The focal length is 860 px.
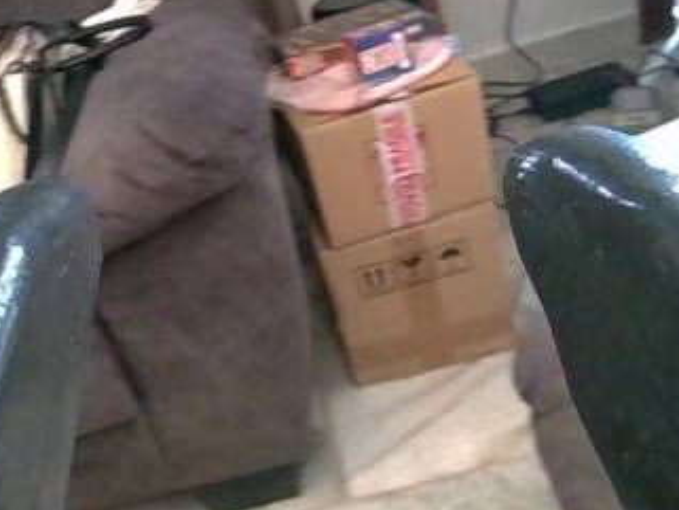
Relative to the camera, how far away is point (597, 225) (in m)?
0.083

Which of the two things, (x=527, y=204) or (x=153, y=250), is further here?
(x=153, y=250)

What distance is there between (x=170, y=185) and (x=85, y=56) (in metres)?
0.278

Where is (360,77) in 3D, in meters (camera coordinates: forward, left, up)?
(1.033, -0.023, 0.216)

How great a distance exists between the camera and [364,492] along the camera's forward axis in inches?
41.84

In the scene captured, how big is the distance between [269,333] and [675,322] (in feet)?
2.801

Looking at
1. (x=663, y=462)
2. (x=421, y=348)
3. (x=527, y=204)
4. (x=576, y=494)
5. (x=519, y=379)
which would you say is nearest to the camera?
(x=663, y=462)

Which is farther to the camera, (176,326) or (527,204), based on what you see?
(176,326)

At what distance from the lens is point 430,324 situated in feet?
3.812

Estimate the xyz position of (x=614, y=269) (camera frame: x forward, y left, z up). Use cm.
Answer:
(8.0, -2.5, -0.1)

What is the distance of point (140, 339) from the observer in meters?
0.897

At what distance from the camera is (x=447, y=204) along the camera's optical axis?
108.3cm

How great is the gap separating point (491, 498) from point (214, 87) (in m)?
0.569

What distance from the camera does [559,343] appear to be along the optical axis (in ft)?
0.317

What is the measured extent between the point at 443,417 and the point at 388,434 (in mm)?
75

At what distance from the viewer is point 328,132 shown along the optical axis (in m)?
1.015

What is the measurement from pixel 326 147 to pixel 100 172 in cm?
31.9

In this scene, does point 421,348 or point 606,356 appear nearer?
point 606,356

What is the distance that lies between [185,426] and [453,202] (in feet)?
1.409

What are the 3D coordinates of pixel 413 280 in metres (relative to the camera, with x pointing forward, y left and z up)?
(1.126, -0.093, -0.032)

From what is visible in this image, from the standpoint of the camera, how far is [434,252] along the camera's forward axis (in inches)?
43.73

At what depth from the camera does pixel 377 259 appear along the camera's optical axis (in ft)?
3.621

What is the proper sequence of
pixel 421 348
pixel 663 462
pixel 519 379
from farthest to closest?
pixel 421 348 → pixel 519 379 → pixel 663 462
